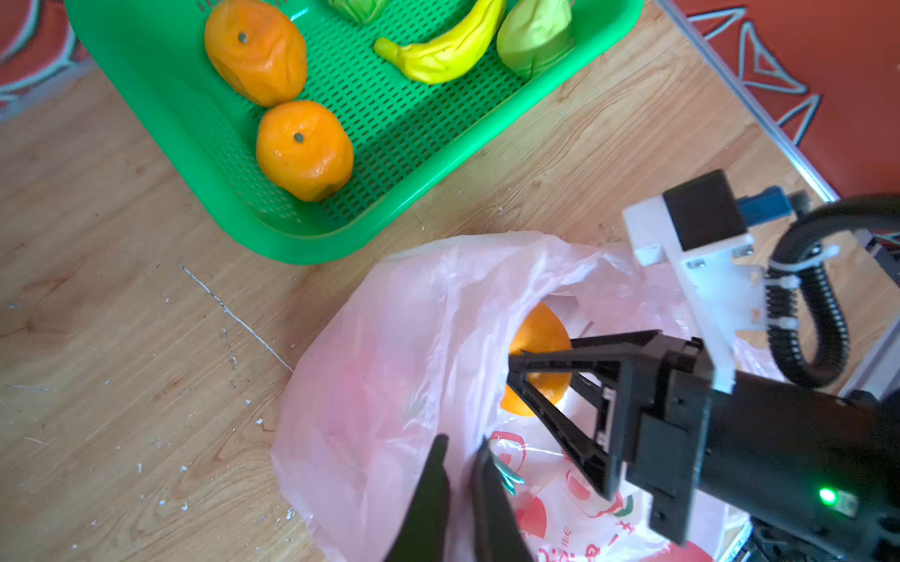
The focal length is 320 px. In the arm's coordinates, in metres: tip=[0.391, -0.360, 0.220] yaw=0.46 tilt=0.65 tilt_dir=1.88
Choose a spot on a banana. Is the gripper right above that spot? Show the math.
Banana: at (448, 48)
Spot straight below the gripper: (428, 370)
Offset right in the picture ≈ 0.012 m
Offset up in the picture ≈ 0.273 m
Picture right, in the arm's axes = (cos(yaw), sin(yaw)) = (cos(0.46), sin(0.46)) = (0.896, 0.444)
Picture up, in the arm's axes = (-sin(yaw), cos(yaw)) = (-0.444, 0.896)
Move = offset right × picture right + offset up × picture up = 0.012 × (0.896, 0.444) + 0.273 × (-0.444, 0.896) = (-0.110, 0.250) m
Goal = tip + move = (0.391, -0.360) + (-0.110, 0.250) = (0.281, -0.110) m
Distance to move = √((-0.110)² + 0.250²) = 0.273 m
Lined up (within 0.02 m)? 0.273 ≥ 0.02, so no
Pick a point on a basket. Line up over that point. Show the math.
Basket: at (292, 244)
Spot straight below the gripper: (428, 370)
Offset right in the picture ≈ -0.091 m
Offset up in the picture ≈ 0.085 m
Picture right, in the arm's axes = (cos(yaw), sin(yaw)) = (cos(0.46), sin(0.46)) = (0.896, 0.444)
Picture up, in the arm's axes = (-sin(yaw), cos(yaw)) = (-0.444, 0.896)
Move = offset right × picture right + offset up × picture up = -0.091 × (0.896, 0.444) + 0.085 × (-0.444, 0.896) = (-0.119, 0.036) m
Goal = tip + move = (0.391, -0.360) + (-0.119, 0.036) = (0.272, -0.324) m
Distance to move = √((-0.119)² + 0.036²) = 0.124 m
Lined up to begin with (within 0.02 m)? 0.124 ≥ 0.02, so no
